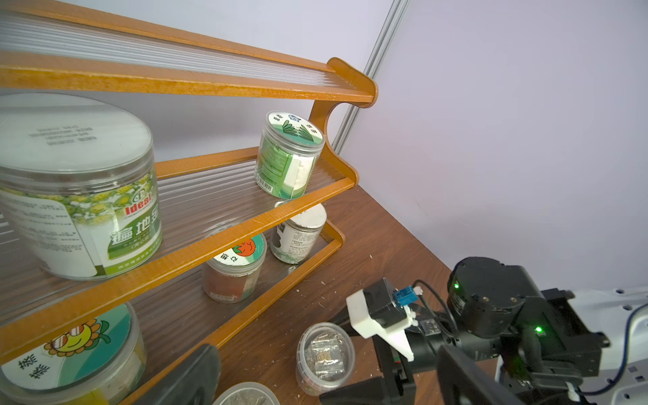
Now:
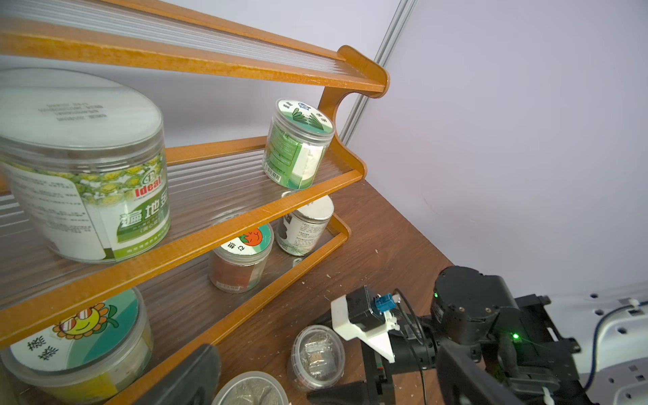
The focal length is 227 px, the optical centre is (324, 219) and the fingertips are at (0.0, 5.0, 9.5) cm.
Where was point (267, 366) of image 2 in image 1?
[261, 376]
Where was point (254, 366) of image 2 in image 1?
[248, 376]
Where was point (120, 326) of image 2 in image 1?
[112, 341]
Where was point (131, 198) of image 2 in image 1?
[121, 216]
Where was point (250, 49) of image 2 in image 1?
[238, 66]
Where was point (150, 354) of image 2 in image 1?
[143, 368]
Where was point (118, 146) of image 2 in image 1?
[108, 168]
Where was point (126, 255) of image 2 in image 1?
[117, 271]
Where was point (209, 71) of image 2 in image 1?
[196, 92]
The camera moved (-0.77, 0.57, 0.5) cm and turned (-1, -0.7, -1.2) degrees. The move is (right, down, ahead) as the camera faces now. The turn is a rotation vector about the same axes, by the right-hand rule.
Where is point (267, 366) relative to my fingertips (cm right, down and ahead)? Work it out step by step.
Match in image 1: (261, 376)
Lens distortion: small
With the camera's turn undone = (261, 376) rotated by (1, 0.7, 1.2) degrees = (262, 368)
Disparity in x = 262 - 267 = -5 px, too small to triangulate
Estimated depth ≈ 31.2 cm
Right of the camera ≈ -7.9 cm
Down from the camera ≈ 18.8 cm
From the fingertips = (right, down, depth) - fingertips = (-7.9, 18.8, 31.2) - (0.0, 5.0, 9.5) = (-7.9, 13.8, 21.7) cm
Between the fingers? no
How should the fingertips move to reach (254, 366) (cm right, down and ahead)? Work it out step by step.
Match in image 1: (248, 376)
Lens distortion: small
With the camera's turn undone = (248, 376) rotated by (1, 0.7, 1.2) degrees = (249, 368)
Disparity in x = 249 - 254 = -5 px, too small to triangulate
Estimated depth ≈ 30.7 cm
Right of the camera ≈ -9.5 cm
Down from the camera ≈ 18.5 cm
From the fingertips = (right, down, depth) - fingertips = (-9.5, 18.5, 30.7) - (0.0, 5.0, 9.5) = (-9.5, 13.5, 21.2) cm
Between the fingers? no
